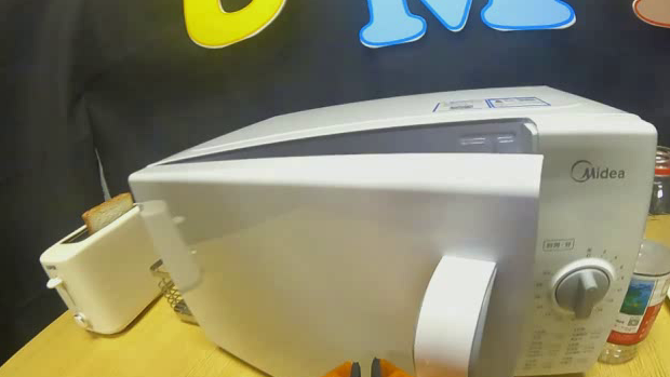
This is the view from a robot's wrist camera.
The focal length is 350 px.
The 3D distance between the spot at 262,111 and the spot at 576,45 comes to 58.2 cm.
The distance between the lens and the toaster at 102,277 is 42.7 cm.
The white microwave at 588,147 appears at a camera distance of 14.3 cm.
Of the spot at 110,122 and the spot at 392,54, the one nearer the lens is the spot at 392,54.
